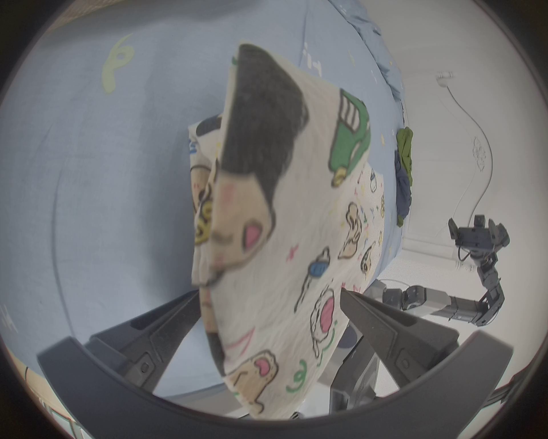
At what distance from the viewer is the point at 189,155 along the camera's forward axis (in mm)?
74

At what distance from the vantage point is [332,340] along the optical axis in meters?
0.10

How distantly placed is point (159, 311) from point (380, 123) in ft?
1.78

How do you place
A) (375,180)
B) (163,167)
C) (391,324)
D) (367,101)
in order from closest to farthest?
(391,324), (163,167), (375,180), (367,101)

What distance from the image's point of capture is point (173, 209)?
73 mm

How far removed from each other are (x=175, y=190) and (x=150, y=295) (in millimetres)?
65

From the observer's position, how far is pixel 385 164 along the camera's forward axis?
344mm

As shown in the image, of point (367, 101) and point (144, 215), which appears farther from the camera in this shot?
point (367, 101)

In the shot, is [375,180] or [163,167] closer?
[163,167]

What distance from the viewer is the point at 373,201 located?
0.607ft

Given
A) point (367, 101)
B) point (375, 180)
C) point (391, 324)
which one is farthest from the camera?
point (367, 101)

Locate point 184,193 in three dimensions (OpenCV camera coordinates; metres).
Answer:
(-0.050, -0.015, 0.076)

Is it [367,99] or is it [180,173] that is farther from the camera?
[367,99]

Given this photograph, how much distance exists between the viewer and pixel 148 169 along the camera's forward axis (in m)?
0.06

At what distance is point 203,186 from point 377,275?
587mm

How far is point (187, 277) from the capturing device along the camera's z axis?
8.1 centimetres

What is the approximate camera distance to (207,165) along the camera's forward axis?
0.255 ft

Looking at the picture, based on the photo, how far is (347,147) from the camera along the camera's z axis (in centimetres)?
5.6

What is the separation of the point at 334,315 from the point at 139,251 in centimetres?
15.2

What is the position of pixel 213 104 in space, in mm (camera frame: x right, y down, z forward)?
(-38, -74, 76)

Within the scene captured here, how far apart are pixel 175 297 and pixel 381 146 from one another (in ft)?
1.58

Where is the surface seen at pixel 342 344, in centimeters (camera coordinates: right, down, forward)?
(12.4, 22.2, 20.2)

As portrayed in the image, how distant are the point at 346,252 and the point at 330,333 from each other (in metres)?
0.07
